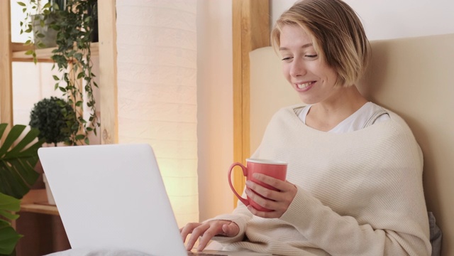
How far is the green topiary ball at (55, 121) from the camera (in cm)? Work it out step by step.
Edges: (55, 96), (55, 146)
Physical size ≈ 20.6 cm
Apparent size = 146 - 96 = 50 px
Focal length ≈ 620 px
Distance = focal length · physical size / apparent size = 620 · 20.6 / 50 = 255.4 cm
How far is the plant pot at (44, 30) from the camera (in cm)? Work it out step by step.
Edges: (43, 15), (43, 48)
Physical size ≈ 12.9 cm
Apparent size = 48 - 15 = 33 px
Distance = focal length · physical size / apparent size = 620 · 12.9 / 33 = 242.4 cm
